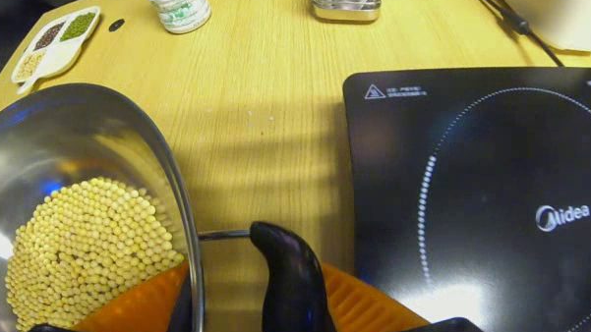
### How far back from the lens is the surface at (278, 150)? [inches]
10.1 in

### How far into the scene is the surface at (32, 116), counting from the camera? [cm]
16.4 cm

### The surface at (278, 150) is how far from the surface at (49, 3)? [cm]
71.8 cm

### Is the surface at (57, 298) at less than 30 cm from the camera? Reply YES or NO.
YES

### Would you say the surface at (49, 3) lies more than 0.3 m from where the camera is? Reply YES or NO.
YES

